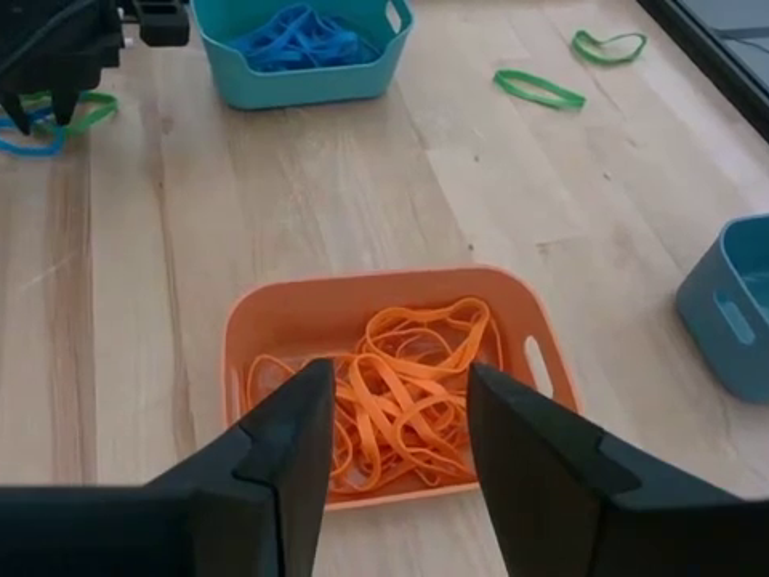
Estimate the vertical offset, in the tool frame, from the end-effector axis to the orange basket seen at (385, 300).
down by 43 mm
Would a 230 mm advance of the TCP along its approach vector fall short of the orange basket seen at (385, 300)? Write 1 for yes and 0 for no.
0
